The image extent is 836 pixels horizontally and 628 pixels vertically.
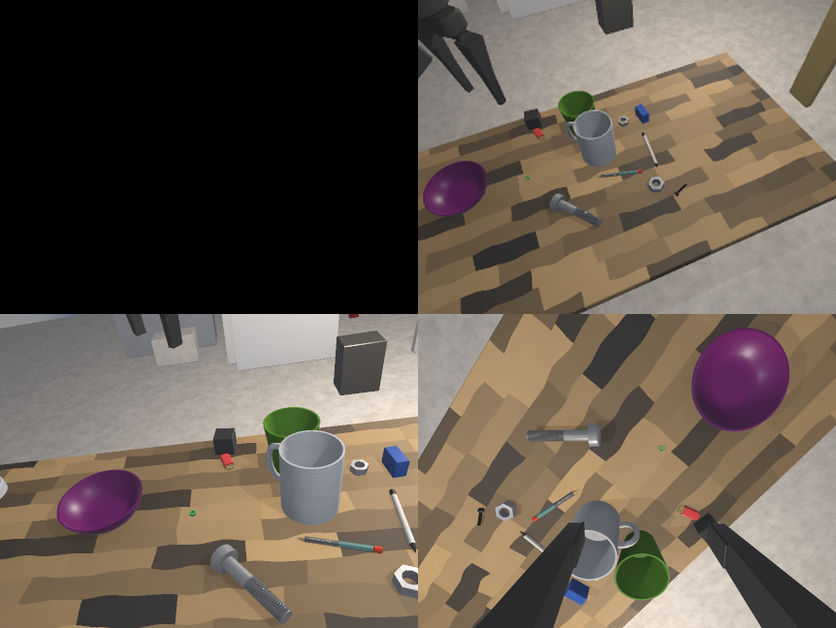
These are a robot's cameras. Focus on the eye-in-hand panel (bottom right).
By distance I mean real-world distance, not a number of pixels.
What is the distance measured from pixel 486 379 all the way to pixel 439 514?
28.4cm

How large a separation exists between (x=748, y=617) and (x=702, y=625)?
27.5 centimetres

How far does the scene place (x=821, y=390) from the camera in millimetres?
382

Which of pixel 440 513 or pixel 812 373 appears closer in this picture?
pixel 812 373

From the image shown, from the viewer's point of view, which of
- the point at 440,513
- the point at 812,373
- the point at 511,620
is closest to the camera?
the point at 511,620

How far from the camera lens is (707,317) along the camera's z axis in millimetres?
356

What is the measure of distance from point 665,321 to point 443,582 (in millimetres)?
674

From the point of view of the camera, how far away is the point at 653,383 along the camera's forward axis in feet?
1.254

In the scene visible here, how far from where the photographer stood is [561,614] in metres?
0.514

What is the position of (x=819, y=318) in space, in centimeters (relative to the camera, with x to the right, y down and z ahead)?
(30.0, -23.8, 35.4)

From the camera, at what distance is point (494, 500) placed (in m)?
0.442

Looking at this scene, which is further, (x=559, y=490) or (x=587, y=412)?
(x=559, y=490)

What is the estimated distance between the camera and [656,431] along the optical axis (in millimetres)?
404

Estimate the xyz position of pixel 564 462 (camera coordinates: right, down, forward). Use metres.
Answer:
(-0.116, -0.017, 0.420)

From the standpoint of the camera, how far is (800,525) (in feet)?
3.896

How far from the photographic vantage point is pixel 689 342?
36.5cm

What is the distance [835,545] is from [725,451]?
4.282 feet

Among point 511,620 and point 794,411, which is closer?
point 511,620

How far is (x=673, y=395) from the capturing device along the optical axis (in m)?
0.387

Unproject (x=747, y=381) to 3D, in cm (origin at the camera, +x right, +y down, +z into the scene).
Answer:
(19.9, -14.8, 37.6)

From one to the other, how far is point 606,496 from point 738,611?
1.374 meters

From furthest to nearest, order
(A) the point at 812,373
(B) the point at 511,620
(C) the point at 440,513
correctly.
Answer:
(C) the point at 440,513 → (A) the point at 812,373 → (B) the point at 511,620

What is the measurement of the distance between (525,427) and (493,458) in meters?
0.086
